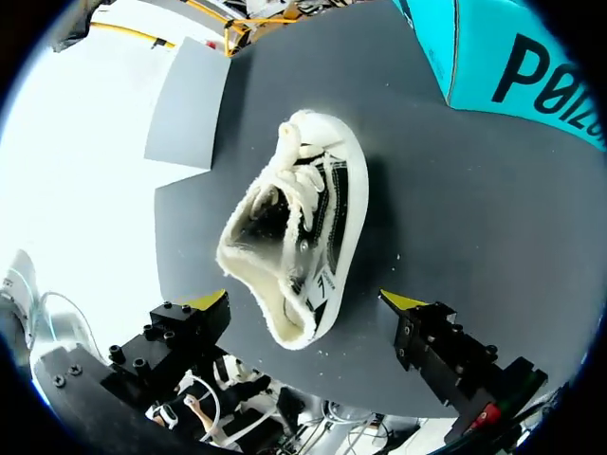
* **the spot at (318, 240) distance from lens:** 6.5 inches.
* **viewer distance to the spot at (257, 56):** 11.4 inches.
* **depth at the spot at (188, 245):** 15.7 inches.
* **depth order the spot at (358, 90) vs the spot at (274, 241) - farther:** The spot at (358, 90).
